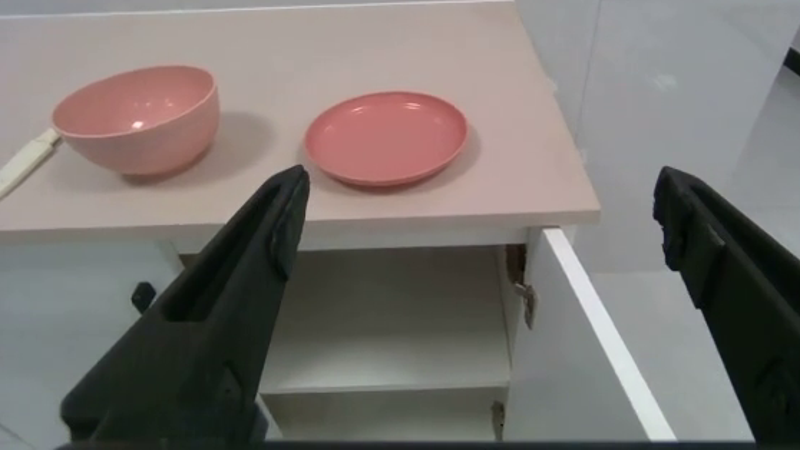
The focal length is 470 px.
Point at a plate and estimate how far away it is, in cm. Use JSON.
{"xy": [386, 139], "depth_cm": 51.1}
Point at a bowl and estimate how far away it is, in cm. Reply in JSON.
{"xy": [108, 115], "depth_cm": 48.3}
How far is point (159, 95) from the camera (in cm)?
50.8
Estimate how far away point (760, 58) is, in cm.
94.6
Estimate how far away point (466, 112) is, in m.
0.546
